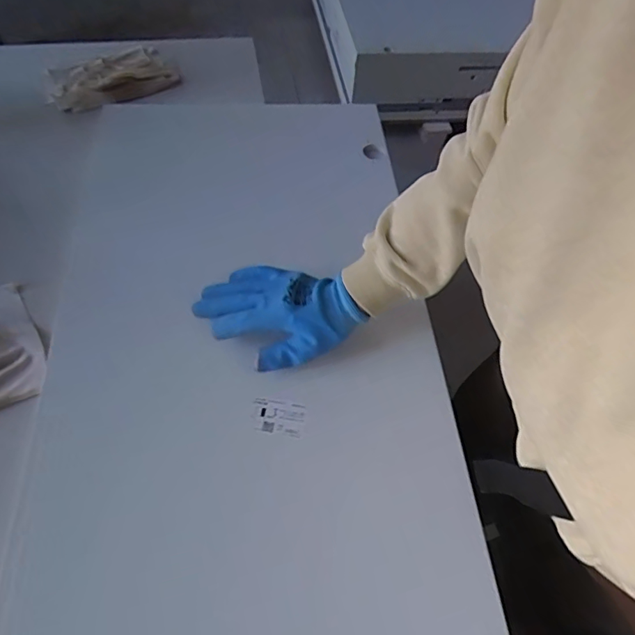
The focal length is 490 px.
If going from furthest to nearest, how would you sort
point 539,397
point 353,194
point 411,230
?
point 353,194
point 411,230
point 539,397

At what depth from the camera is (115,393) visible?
634mm

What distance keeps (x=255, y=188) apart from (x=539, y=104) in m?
0.867

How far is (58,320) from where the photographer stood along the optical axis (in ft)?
1.993

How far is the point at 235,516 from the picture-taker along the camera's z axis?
0.698 metres

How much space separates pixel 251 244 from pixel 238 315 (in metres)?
0.701

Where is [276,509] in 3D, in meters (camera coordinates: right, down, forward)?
(-0.060, 0.276, 0.706)

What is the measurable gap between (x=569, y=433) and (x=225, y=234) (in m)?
0.957

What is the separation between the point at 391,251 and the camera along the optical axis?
476 mm

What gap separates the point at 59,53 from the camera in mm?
929

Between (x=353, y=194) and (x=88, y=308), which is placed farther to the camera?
(x=353, y=194)

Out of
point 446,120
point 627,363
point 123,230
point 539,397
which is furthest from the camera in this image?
point 446,120

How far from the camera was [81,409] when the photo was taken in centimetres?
62.2

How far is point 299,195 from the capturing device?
3.748 feet

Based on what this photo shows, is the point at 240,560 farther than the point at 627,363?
Yes

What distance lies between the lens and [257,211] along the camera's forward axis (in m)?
1.128

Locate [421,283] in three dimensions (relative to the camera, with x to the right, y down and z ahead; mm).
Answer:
(103, -33, 486)

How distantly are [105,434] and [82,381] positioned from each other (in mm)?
81

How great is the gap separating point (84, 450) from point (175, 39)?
2.480 ft

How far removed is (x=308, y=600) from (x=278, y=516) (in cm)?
12.5

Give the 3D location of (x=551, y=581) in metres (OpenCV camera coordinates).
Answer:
(0.287, 0.325, 0.605)

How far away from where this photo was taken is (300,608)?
2.294 feet

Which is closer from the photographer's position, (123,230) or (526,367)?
(526,367)
